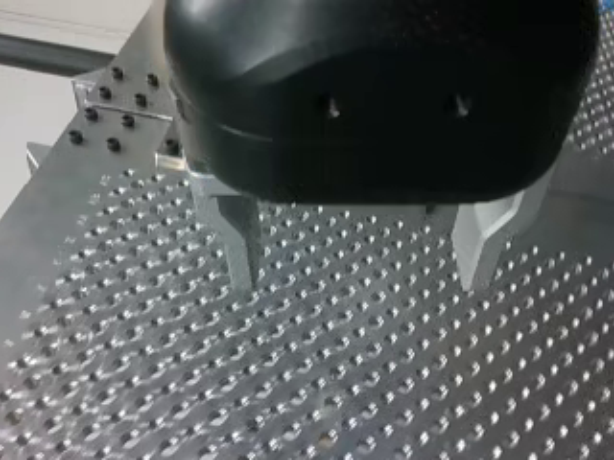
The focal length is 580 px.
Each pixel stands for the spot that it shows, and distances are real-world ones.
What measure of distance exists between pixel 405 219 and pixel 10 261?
266mm

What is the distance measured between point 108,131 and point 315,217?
178 millimetres

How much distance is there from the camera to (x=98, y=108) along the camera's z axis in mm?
475

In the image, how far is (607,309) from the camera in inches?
15.46

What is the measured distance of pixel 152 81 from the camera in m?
0.503

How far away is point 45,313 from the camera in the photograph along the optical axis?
34.2cm

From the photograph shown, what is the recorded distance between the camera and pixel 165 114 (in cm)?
48.1

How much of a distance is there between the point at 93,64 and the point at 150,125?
15.1cm

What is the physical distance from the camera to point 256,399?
1.047 ft

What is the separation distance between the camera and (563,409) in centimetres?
33.6

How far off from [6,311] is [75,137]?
0.507 feet

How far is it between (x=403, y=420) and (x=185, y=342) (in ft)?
0.434

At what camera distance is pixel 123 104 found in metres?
0.482

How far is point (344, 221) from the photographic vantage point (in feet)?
1.381

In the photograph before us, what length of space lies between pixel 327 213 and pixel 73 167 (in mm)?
186

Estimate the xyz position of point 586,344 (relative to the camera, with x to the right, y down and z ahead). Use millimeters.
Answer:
(180, 73, 371)

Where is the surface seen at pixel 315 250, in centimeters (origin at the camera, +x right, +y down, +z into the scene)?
(0.6, 1.4, 40.0)

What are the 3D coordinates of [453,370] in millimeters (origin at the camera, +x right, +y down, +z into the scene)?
(88, 84, 345)

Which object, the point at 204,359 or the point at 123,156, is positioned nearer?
the point at 204,359

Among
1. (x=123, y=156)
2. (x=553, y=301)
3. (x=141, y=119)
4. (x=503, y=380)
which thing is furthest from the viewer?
(x=141, y=119)

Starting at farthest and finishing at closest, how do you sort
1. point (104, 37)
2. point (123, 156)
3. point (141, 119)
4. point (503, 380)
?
point (104, 37), point (141, 119), point (123, 156), point (503, 380)

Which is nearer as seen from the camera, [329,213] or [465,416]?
[465,416]

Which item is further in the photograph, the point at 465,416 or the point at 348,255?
the point at 348,255
